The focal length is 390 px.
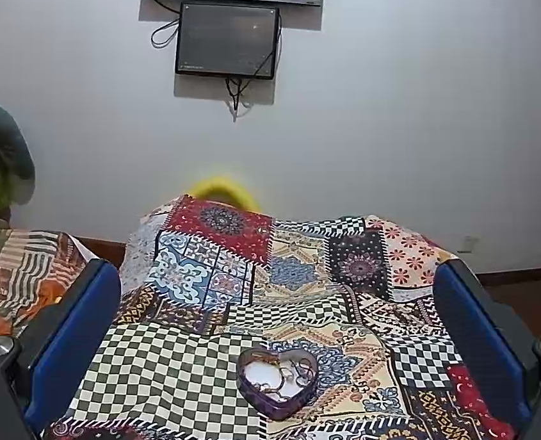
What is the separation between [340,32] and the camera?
1481 mm

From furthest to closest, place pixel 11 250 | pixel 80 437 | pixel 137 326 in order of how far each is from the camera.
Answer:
pixel 11 250
pixel 137 326
pixel 80 437

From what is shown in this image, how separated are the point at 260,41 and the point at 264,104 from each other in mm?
264

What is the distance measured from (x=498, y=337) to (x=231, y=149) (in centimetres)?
161.2

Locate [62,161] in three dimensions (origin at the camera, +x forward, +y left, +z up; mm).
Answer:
(1623, 961, 236)

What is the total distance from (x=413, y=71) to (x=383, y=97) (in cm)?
18.3

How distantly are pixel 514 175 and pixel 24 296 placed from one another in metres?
2.121

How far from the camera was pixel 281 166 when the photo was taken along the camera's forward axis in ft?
5.496

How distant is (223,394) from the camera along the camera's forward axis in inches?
18.10

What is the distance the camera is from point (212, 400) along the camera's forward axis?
1.462ft

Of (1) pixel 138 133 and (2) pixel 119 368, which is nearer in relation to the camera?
(2) pixel 119 368

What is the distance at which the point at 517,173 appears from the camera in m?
1.734

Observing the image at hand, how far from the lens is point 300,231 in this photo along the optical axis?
100.3 cm

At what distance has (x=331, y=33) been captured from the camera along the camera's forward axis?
1481 mm

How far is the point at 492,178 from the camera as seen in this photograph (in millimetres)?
1737

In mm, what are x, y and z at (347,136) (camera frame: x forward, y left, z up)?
(1637, -330, 352)

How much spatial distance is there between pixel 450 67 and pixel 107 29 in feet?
5.033

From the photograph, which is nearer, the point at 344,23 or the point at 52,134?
the point at 344,23

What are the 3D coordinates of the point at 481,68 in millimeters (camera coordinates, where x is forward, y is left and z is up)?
(1542, -991, 671)

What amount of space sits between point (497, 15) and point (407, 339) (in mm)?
1666

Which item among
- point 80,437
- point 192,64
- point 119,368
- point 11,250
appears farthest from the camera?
point 192,64

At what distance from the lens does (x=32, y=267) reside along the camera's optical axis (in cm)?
99.9

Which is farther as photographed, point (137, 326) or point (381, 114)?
point (381, 114)
